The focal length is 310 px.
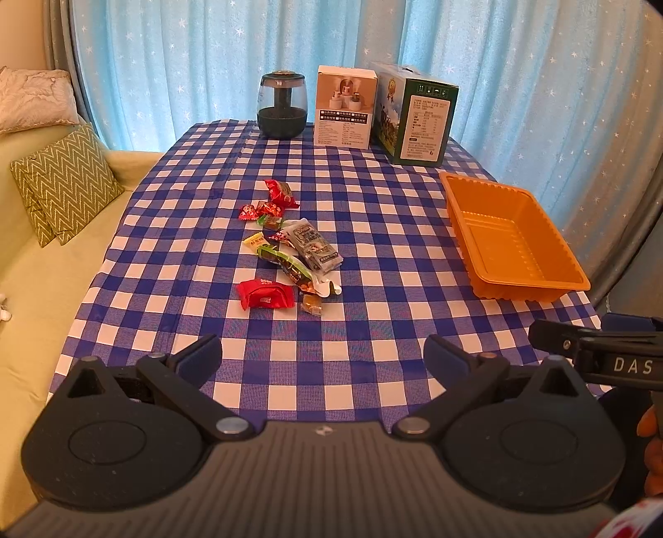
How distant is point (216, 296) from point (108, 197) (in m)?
1.04

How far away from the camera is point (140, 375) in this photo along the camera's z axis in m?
0.08

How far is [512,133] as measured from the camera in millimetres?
831

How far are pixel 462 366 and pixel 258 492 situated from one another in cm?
8.2

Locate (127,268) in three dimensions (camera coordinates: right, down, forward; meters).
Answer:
(-0.284, 0.010, 0.387)

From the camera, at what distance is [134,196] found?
0.51 meters

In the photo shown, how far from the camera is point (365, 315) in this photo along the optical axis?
1.205 ft

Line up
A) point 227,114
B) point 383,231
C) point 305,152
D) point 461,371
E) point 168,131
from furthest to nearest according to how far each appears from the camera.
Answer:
1. point 168,131
2. point 227,114
3. point 305,152
4. point 383,231
5. point 461,371

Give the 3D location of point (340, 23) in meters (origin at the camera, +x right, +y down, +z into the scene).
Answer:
(0.056, -0.755, 0.768)

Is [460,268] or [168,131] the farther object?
[168,131]

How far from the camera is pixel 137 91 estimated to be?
98.1 cm

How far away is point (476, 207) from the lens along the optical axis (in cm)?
54.2

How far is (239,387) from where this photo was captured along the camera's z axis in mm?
290

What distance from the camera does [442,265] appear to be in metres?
0.44

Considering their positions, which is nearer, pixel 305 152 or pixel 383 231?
pixel 383 231

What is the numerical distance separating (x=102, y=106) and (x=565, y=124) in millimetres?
1865

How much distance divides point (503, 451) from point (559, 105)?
1.11m
